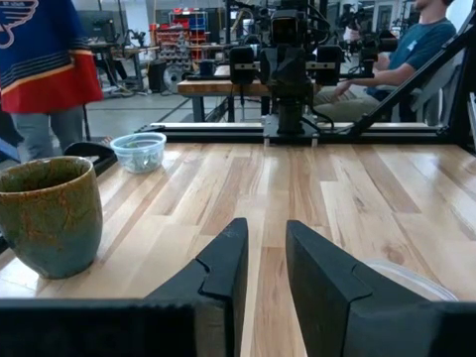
how far ahead along the gripper direction is the green-brown mug
Reply in plain English.
Answer:
6.7 inches in the pointing direction.
From the wrist camera view, is the green-brown mug on the gripper's left side? Yes or no?
Answer:
Yes
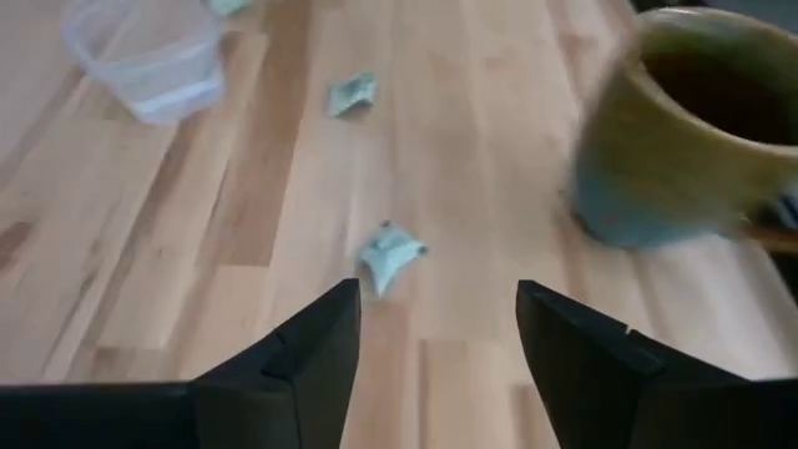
how far ahead along the gripper direction is the mug @ x=698, y=125
Reply in plain English.
Answer:
2.8 inches in the pointing direction.
From the wrist camera view, is the mug @ x=698, y=125 on the gripper's left side? Yes or no?
Answer:
No
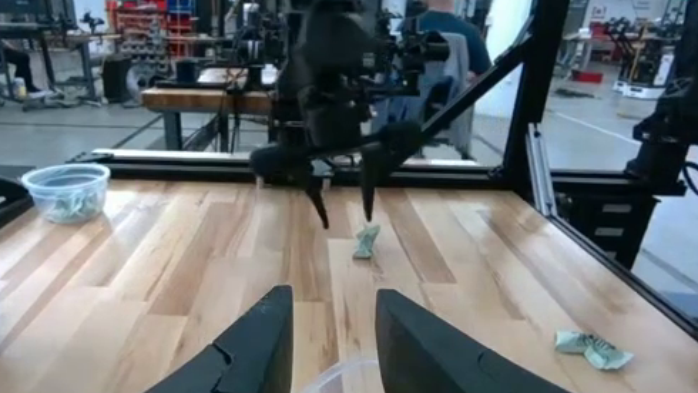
how far ahead along the gripper direction is the wrapper @ x=369, y=241
Reply in plain English.
Answer:
16.5 inches in the pointing direction.
From the wrist camera view, is the wrapper @ x=369, y=241 on the gripper's left side? Yes or no?
Answer:
No
